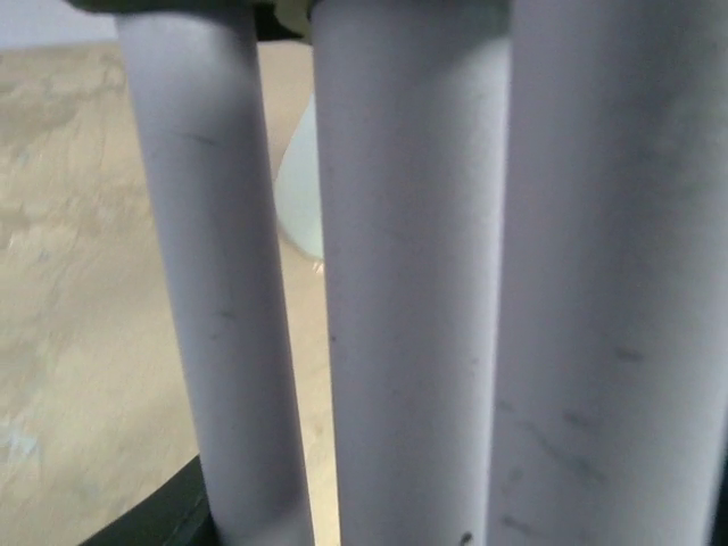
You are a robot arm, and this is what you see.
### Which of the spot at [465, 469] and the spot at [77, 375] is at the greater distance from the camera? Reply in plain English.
Comparing the spot at [465, 469] with the spot at [77, 375], the object at greater depth is the spot at [77, 375].

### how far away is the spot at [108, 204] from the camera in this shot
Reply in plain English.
Looking through the camera, the spot at [108, 204] is about 36.5 centimeters away.

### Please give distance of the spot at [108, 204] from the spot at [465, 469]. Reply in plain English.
Going straight from the spot at [108, 204] to the spot at [465, 469] covers 39.0 centimeters.

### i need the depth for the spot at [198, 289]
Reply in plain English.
The distance from the camera to the spot at [198, 289] is 5.8 centimeters.

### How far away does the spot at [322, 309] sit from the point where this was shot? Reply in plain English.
The z-distance from the camera to the spot at [322, 309] is 35.0 centimeters.

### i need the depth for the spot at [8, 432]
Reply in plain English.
As far as I can tell, the spot at [8, 432] is 24.0 centimeters from the camera.

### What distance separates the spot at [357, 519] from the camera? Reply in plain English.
The estimated depth of the spot at [357, 519] from the camera is 6.5 centimeters.

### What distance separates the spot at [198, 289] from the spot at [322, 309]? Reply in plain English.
The direct distance between the spot at [198, 289] and the spot at [322, 309] works out to 29.3 centimeters.

